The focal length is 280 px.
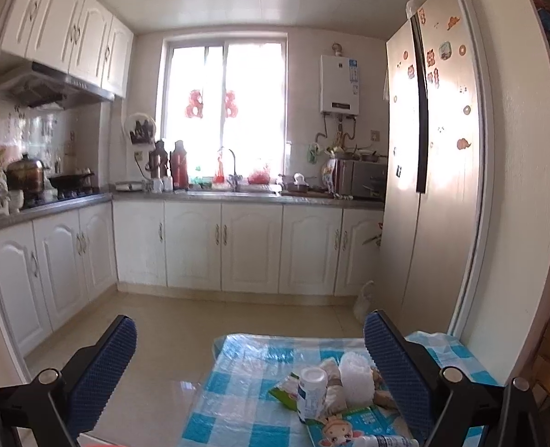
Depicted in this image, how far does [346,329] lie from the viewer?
167.7 centimetres

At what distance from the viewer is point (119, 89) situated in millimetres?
1916

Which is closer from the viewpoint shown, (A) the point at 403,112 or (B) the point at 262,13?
(A) the point at 403,112

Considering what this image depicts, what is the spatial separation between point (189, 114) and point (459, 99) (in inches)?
84.21

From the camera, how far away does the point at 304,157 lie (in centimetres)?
226.9

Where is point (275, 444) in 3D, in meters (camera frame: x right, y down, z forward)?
(0.008, 0.304, 0.303)

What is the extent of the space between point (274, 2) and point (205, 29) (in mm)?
717

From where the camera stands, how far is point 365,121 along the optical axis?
2.224 meters

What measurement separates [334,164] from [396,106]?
2.373 feet

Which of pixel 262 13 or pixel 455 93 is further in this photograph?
pixel 262 13

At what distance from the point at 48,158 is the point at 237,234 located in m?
1.588

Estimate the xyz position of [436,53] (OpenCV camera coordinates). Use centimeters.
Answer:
(67.0, -69.0, 85.6)

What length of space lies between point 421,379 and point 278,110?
244.4cm

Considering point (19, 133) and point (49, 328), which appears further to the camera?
point (19, 133)

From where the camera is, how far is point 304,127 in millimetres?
2239

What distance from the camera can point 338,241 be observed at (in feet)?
6.224

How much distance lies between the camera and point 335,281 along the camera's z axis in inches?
76.64

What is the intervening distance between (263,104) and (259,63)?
1.355ft

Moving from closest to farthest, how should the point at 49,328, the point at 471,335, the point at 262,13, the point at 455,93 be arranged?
1. the point at 471,335
2. the point at 455,93
3. the point at 49,328
4. the point at 262,13

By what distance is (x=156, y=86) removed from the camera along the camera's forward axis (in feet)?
6.969

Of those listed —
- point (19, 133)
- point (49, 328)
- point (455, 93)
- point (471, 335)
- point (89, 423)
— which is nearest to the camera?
point (89, 423)

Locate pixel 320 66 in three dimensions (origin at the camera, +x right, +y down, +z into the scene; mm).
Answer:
(413, -1351, 2158)

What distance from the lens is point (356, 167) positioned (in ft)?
6.515
